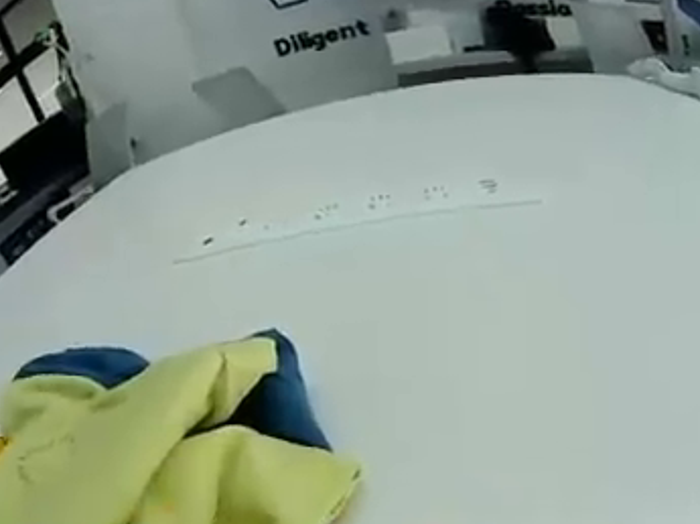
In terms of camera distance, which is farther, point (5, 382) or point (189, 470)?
point (5, 382)

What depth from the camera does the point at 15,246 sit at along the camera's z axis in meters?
1.597

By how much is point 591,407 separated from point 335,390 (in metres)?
0.103

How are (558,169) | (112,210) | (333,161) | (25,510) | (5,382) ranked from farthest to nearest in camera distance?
1. (112,210)
2. (333,161)
3. (558,169)
4. (5,382)
5. (25,510)

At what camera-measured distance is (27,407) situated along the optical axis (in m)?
0.146

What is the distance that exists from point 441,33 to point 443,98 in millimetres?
1298

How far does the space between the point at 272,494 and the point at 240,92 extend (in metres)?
1.902

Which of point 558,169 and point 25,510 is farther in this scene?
point 558,169

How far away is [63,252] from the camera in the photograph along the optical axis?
49.6 cm

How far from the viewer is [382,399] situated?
16.0 centimetres

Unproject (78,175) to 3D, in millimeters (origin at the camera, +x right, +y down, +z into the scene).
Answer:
(-1484, -563, 2042)

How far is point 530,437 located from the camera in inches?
5.09

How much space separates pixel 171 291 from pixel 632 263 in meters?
0.295

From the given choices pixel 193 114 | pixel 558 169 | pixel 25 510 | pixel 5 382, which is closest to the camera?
pixel 25 510

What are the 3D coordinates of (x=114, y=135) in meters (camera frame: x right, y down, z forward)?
(-1.053, -0.648, 1.735)

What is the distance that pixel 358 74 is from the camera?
2297mm

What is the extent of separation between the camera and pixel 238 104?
5.616ft

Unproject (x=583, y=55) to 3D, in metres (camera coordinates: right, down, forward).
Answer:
(1.111, -1.004, 1.625)

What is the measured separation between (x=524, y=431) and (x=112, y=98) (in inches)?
100.43

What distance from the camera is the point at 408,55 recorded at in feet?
5.592

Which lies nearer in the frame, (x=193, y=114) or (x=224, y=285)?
(x=224, y=285)

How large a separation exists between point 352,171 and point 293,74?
7.166 feet

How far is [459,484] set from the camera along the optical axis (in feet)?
0.395
